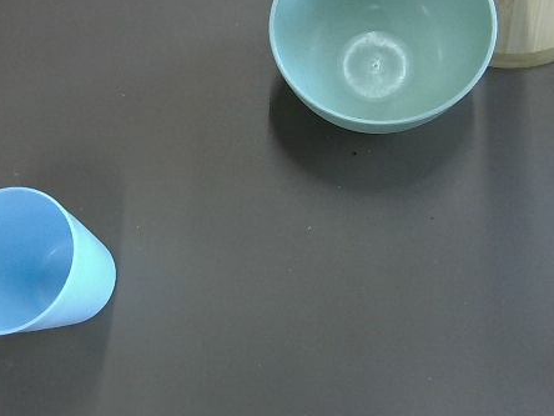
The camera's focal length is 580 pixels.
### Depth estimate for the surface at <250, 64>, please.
40.6 cm

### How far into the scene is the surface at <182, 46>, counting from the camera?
41.5 cm

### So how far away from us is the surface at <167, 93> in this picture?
40.7 cm

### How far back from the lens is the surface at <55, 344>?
36.9 cm

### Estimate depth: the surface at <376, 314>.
35.2 cm

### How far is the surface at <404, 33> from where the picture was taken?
38.6 cm

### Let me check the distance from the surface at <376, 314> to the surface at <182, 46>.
23.0 cm

